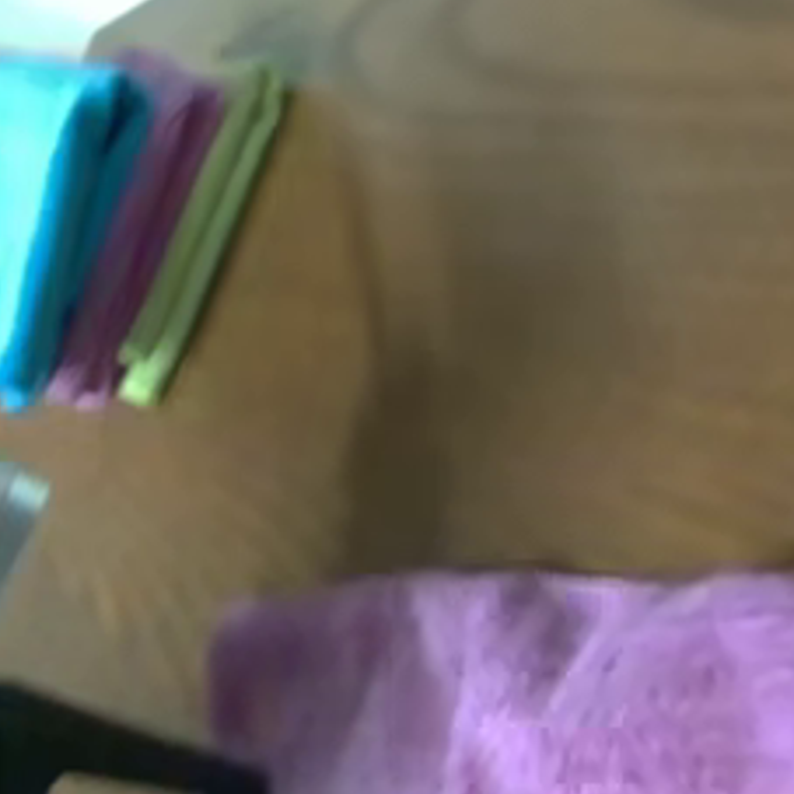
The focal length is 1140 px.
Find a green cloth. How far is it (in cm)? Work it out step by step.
Location: (162, 330)
Endpoints: (129, 401), (274, 75)
Span in the image = √((274 − 129)² + (401 − 75)²) = 357 px
Real span ≈ 15.4 cm
Distance from the camera = focal length × real span / span in the image = 1140 × 15.4 / 357 = 49.2 cm
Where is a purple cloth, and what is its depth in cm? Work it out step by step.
Location: (183, 99)
Endpoints: (101, 404), (173, 65)
Span in the image = √((173 − 101)² + (404 − 65)²) = 347 px
Real span ≈ 15.0 cm
Distance from the camera = focal length × real span / span in the image = 1140 × 15.0 / 347 = 49.3 cm
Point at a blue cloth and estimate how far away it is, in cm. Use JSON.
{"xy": [54, 120], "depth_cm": 46.7}
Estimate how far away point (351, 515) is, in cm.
32.8
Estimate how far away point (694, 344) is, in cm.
24.0
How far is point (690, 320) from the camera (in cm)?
24.3
